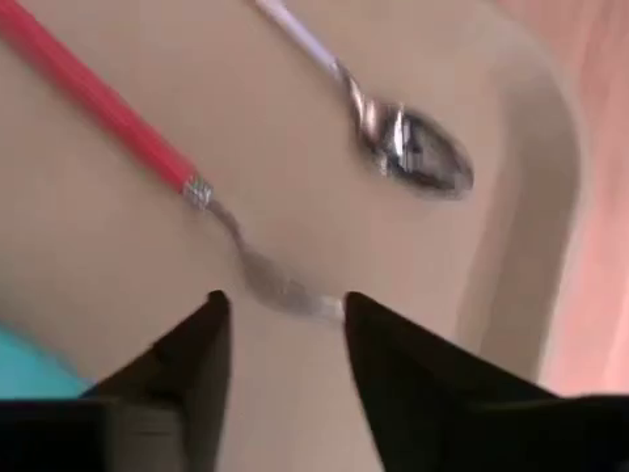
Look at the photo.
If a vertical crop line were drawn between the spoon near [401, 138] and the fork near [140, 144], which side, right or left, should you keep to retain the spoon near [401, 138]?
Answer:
right
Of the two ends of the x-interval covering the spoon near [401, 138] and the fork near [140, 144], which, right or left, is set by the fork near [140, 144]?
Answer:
left
